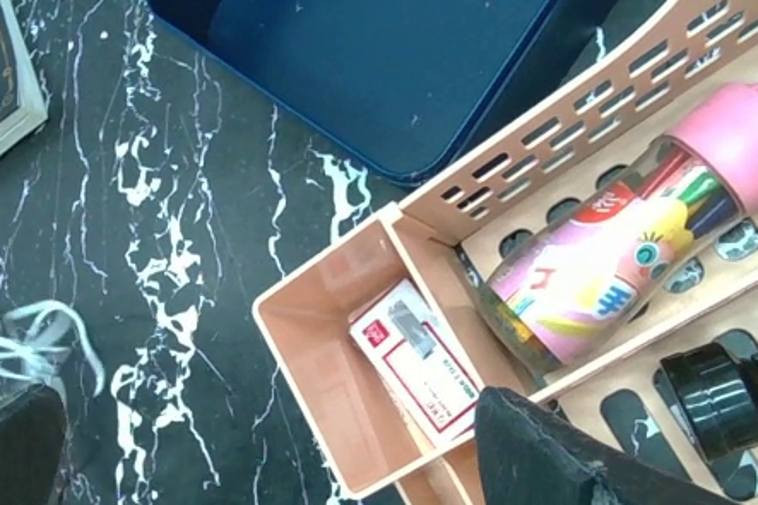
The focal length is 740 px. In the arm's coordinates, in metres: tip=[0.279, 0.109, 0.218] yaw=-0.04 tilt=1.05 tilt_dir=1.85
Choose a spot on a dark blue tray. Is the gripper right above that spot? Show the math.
Dark blue tray: pixel (404, 11)
Spot straight below the gripper: (500, 390)
Offset right in the image ≈ -0.037 m
Offset up in the image ≈ 0.182 m
Image right, in the arm's axes = (cos(yaw), sin(yaw)) = (cos(-0.04), sin(-0.04)) = (0.999, -0.040)
Image up, in the arm's axes = (-sin(yaw), cos(yaw)) = (0.040, 0.999)
Move = offset right × image right + offset up × image up = -0.037 × (0.999, -0.040) + 0.182 × (0.040, 0.999) = (-0.030, 0.183) m
Target = tip + move = (0.279, 0.109) + (-0.030, 0.183) = (0.249, 0.292) m
Distance to move = √((-0.030)² + 0.183²) = 0.185 m
Lined up (within 0.02 m)? 0.185 ≥ 0.02, so no
